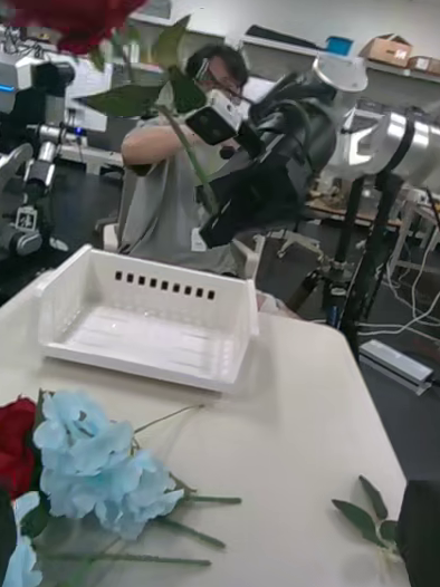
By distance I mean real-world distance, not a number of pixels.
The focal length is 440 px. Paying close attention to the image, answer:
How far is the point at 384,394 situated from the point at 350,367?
149.4cm

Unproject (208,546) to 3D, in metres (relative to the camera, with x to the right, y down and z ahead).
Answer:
(-0.013, 0.278, 0.487)

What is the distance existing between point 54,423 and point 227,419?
31.2cm

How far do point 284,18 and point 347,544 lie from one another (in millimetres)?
5696

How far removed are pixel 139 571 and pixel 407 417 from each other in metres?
1.953

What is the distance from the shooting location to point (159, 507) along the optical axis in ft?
1.488

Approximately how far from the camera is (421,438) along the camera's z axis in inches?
78.65

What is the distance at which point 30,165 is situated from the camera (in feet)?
6.486

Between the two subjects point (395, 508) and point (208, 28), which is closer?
point (395, 508)

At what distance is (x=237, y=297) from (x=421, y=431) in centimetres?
156.4

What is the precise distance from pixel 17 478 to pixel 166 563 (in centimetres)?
17.8

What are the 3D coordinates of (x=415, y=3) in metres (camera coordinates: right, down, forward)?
(2.175, -3.223, 4.740)

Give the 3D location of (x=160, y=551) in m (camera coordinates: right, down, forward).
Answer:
(-0.063, 0.274, 0.469)

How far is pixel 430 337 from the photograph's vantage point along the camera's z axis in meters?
2.960

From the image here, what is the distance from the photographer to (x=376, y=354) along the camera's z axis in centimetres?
247.6

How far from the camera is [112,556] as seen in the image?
45.0 cm

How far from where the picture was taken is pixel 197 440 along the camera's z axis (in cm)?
63.2

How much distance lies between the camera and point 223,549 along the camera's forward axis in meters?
0.488

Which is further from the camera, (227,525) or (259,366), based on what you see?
(259,366)

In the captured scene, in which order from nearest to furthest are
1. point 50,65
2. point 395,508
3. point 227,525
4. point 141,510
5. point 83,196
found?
1. point 141,510
2. point 227,525
3. point 395,508
4. point 50,65
5. point 83,196

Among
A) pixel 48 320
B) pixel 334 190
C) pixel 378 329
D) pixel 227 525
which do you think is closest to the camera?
pixel 227 525

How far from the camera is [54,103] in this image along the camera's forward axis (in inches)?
79.03

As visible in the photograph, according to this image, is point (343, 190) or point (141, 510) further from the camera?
point (343, 190)
